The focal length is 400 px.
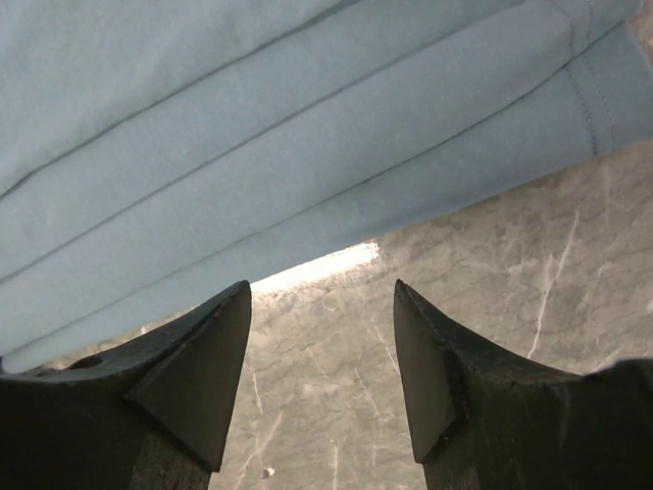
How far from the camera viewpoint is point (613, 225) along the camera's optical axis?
0.171m

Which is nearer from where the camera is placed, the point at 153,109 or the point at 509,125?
the point at 509,125

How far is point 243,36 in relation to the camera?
18.2cm

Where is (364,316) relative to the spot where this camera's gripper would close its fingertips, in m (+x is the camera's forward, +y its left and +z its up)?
(0.066, -0.021, -0.021)

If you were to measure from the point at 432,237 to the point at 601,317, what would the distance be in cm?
8.7

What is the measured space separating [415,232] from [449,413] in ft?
0.414

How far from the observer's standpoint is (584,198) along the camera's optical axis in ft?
0.560

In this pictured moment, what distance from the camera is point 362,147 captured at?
0.186 meters

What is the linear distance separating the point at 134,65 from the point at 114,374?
0.185 m

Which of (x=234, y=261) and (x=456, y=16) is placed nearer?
(x=456, y=16)

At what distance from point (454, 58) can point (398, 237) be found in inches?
3.23

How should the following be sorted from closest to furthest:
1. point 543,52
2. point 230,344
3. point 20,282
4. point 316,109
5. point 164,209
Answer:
point 230,344
point 543,52
point 316,109
point 164,209
point 20,282

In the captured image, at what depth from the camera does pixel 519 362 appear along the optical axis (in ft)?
0.254

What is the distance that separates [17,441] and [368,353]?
188 mm

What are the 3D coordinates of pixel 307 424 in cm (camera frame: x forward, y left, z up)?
(24.9, 1.7, -11.3)

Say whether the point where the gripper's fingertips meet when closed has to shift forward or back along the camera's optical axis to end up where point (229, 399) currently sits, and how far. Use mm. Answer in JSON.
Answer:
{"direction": "back", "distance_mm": 29}

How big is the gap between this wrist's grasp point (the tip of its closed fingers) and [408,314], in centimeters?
4.3

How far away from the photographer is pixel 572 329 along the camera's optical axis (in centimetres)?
19.0

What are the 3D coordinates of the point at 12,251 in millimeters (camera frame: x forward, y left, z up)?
(261, 212, -6)

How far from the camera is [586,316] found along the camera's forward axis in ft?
0.613

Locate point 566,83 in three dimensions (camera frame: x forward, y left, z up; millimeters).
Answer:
(159, -93, 64)

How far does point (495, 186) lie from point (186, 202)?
0.516ft

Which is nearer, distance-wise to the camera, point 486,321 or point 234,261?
point 486,321

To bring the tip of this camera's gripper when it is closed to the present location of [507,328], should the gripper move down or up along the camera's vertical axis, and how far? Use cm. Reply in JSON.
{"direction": "down", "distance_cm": 2.4}

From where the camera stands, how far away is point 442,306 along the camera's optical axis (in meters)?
0.202

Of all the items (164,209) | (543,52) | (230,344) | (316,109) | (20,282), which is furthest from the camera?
(20,282)

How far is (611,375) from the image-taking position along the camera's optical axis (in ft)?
0.116
